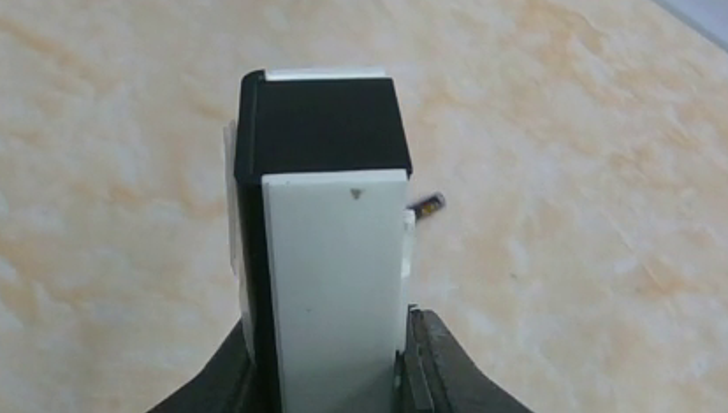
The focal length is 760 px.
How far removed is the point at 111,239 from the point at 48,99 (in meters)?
0.083

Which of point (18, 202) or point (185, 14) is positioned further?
point (185, 14)

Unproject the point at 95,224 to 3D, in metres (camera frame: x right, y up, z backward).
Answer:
(-0.135, -0.009, -0.379)

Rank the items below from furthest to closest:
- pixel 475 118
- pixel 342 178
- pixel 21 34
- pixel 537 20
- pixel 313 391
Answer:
pixel 537 20 → pixel 475 118 → pixel 21 34 → pixel 313 391 → pixel 342 178

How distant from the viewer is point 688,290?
53.4 cm

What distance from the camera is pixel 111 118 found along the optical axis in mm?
403

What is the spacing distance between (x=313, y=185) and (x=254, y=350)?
0.033 metres

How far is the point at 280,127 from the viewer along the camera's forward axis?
10.3cm

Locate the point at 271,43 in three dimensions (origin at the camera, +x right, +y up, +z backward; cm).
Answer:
(-5.7, 9.9, -46.6)

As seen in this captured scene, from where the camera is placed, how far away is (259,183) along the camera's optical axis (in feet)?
0.311

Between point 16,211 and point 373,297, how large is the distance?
30.9cm

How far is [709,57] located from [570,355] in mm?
324

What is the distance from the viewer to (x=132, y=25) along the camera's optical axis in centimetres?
43.0

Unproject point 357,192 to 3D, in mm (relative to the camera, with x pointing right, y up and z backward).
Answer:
(-1, 2, -96)

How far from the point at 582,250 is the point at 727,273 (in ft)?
0.430

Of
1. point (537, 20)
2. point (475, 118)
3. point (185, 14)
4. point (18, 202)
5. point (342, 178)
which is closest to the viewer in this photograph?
point (342, 178)

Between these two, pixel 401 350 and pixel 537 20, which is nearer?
pixel 401 350

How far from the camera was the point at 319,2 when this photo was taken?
0.493 m

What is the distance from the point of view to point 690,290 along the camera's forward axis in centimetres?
53.4

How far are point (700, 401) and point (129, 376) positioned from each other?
0.367 m

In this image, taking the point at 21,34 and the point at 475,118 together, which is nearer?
the point at 21,34

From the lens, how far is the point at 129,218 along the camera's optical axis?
1.271ft

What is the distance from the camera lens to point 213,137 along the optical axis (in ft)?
1.394
